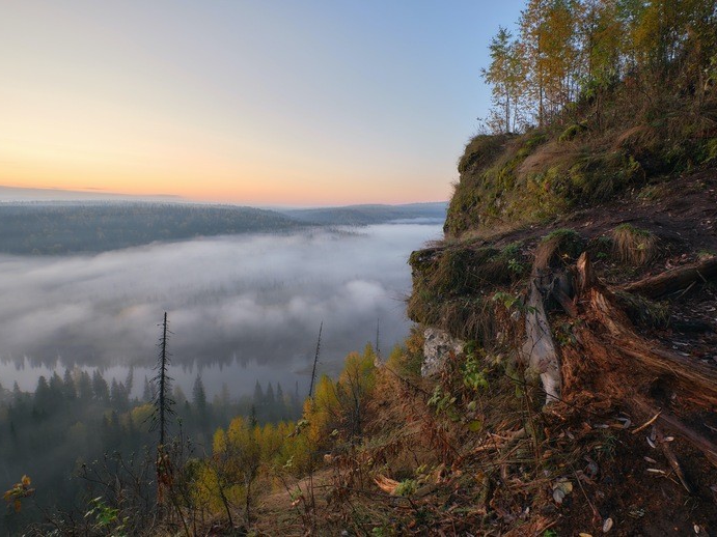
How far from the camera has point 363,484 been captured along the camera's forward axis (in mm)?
4149

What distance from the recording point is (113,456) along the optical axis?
4.60 metres

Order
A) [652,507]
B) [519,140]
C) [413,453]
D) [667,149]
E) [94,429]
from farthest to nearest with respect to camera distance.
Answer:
1. [94,429]
2. [519,140]
3. [667,149]
4. [413,453]
5. [652,507]

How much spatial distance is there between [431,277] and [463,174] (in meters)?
10.9

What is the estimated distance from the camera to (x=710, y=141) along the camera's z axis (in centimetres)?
805

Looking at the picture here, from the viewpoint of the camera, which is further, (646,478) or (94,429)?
(94,429)

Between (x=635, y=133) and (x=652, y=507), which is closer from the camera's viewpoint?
(x=652, y=507)

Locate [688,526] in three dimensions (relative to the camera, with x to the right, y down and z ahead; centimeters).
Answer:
(199, 156, 217)

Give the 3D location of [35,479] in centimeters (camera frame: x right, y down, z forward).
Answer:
(-5420, 3547, 5846)

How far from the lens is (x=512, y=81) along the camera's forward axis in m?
19.9

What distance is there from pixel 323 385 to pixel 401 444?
114 feet

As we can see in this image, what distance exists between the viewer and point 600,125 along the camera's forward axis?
11184 mm

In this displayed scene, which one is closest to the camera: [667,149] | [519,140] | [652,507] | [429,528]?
[652,507]

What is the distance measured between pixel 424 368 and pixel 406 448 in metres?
2.82

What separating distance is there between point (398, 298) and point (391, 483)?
494 centimetres

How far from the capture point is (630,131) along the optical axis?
9403mm

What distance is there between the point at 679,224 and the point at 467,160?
11437 millimetres

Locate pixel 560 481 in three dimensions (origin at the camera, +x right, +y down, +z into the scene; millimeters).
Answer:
(1535, 1620, 2711)

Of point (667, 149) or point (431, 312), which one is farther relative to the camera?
point (667, 149)

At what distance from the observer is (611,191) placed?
9.01m

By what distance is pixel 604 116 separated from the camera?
11.3 m

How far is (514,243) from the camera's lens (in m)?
7.54

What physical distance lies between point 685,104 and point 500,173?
5.40 metres
